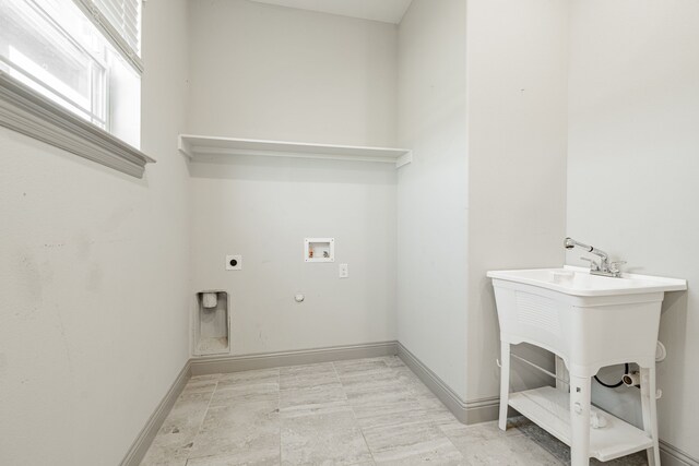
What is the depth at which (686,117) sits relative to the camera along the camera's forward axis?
1272 millimetres

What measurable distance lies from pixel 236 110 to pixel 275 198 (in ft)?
2.38

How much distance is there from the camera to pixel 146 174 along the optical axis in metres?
1.48

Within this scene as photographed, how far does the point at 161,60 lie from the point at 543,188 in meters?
2.30

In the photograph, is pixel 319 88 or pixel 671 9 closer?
pixel 671 9

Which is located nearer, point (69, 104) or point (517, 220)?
point (69, 104)

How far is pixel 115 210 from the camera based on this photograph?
3.89 ft

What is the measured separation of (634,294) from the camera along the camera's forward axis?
1.21 metres

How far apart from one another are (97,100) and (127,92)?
0.41 ft

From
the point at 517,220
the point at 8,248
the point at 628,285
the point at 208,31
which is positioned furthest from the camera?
the point at 208,31

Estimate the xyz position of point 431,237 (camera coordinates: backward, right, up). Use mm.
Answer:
(-2021, 556, -29)

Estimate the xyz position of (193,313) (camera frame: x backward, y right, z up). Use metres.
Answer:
(-2.23, -1.16, -0.60)

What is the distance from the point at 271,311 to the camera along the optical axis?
2361mm

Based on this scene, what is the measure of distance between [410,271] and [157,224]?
1.72 meters

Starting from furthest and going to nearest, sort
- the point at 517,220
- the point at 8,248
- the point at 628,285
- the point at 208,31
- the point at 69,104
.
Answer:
the point at 208,31
the point at 517,220
the point at 628,285
the point at 69,104
the point at 8,248

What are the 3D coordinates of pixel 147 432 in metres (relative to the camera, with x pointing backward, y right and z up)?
(-1.45, -0.98, -0.97)

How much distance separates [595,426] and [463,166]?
55.3 inches

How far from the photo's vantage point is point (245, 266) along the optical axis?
7.60 feet

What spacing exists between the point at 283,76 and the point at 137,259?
1745 mm

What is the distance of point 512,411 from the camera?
1.71 meters

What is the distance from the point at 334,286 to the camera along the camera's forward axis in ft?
8.14

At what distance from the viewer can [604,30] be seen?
1592mm

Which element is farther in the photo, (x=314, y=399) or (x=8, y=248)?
(x=314, y=399)
